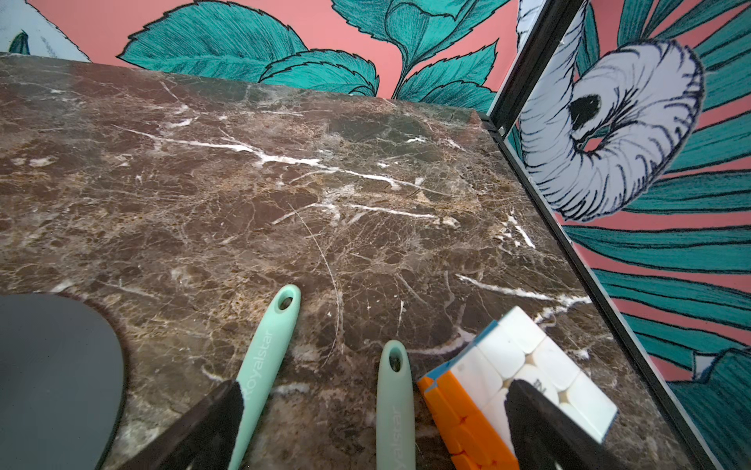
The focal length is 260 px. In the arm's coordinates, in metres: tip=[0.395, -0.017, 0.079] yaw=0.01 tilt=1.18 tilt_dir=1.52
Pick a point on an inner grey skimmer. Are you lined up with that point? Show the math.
Inner grey skimmer: at (265, 357)
Spot straight below the gripper: (356, 424)
Gap right in the picture ≈ -0.054 m
Gap up in the picture ≈ 0.026 m
Picture right, in the arm's axes = (cos(yaw), sin(yaw)) = (cos(0.01), sin(0.01)) = (1.000, 0.010)
Picture up, in the arm's axes = (-sin(yaw), cos(yaw)) = (-0.010, 1.000)
Move = gap right * picture right + gap up * picture up = -0.054 * (1.000, 0.010) + 0.026 * (-0.010, 1.000) = (-0.054, 0.025) m
Target = tip + move = (0.395, -0.017) + (-0.054, 0.025) = (0.341, 0.008) m
Distance to move = sqrt((-0.054)^2 + 0.025^2) = 0.060 m
Lined up (within 0.02 m)? 0.060 >= 0.02, so no
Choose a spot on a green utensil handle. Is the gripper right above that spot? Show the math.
Green utensil handle: at (394, 411)
Spot straight below the gripper: (356, 424)
Gap right in the picture ≈ 0.019 m
Gap up in the picture ≈ 0.004 m
Picture right, in the arm's axes = (cos(yaw), sin(yaw)) = (cos(0.01), sin(0.01)) = (1.000, 0.010)
Picture up, in the arm's axes = (-sin(yaw), cos(yaw)) = (-0.010, 1.000)
Move = gap right * picture right + gap up * picture up = 0.019 * (1.000, 0.010) + 0.004 * (-0.010, 1.000) = (0.019, 0.004) m
Target = tip + move = (0.395, -0.017) + (0.019, 0.004) = (0.414, -0.013) m
Distance to move = sqrt(0.019^2 + 0.004^2) = 0.019 m
Lined up (within 0.02 m)? 0.019 < 0.02, so yes
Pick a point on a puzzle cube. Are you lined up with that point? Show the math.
Puzzle cube: at (529, 354)
Spot straight below the gripper: (356, 424)
Gap right in the picture ≈ 0.075 m
Gap up in the picture ≈ 0.020 m
Picture right, in the arm's axes = (cos(yaw), sin(yaw)) = (cos(0.01), sin(0.01)) = (1.000, 0.010)
Picture up, in the arm's axes = (-sin(yaw), cos(yaw)) = (-0.010, 1.000)
Move = gap right * picture right + gap up * picture up = 0.075 * (1.000, 0.010) + 0.020 * (-0.010, 1.000) = (0.075, 0.021) m
Target = tip + move = (0.395, -0.017) + (0.075, 0.021) = (0.470, 0.004) m
Distance to move = sqrt(0.075^2 + 0.021^2) = 0.078 m
Lined up (within 0.02 m)? 0.078 >= 0.02, so no
